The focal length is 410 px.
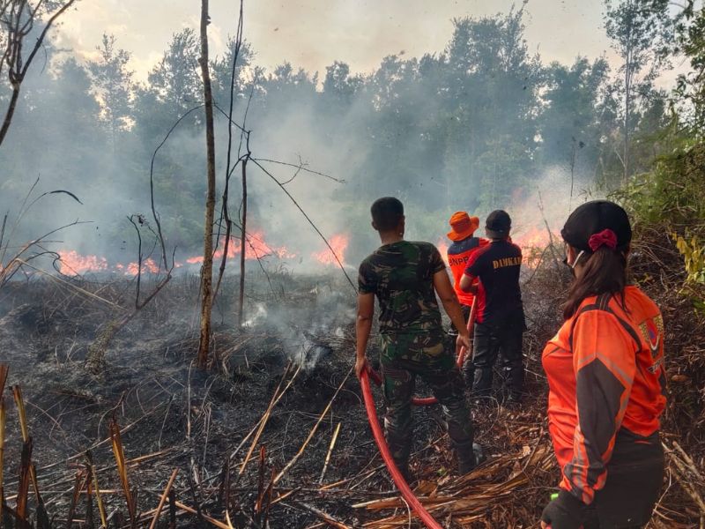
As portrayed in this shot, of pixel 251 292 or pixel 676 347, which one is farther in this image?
pixel 251 292

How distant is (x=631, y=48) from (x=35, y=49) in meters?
30.0

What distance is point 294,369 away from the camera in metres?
5.22

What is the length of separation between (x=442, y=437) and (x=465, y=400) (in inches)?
33.6

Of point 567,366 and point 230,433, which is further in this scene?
point 230,433

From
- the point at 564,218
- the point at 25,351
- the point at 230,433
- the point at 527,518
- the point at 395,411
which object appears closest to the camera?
the point at 527,518

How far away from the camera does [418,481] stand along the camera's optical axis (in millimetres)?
3389

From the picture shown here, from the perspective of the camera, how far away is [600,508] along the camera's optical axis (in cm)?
154

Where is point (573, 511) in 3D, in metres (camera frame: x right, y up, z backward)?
(0.84, -0.94, -1.54)

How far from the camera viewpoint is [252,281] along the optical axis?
11.6 meters

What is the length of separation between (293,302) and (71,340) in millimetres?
4158

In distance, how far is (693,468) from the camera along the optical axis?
266 cm

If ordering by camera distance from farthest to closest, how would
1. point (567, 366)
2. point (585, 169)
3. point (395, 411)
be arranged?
point (585, 169) → point (395, 411) → point (567, 366)

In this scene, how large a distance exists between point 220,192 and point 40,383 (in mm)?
24367

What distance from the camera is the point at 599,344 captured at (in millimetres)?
1422

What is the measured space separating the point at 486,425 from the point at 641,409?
110 inches

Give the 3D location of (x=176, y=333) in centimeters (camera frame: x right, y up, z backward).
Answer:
(-286, -113, -661)

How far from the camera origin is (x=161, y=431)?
13.3 ft

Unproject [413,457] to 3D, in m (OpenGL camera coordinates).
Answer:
(0.57, -1.78, -3.76)

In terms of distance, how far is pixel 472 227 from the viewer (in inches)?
209

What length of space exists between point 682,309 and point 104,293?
30.3 ft

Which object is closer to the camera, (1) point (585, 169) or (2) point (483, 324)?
(2) point (483, 324)

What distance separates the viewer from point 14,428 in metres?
4.22
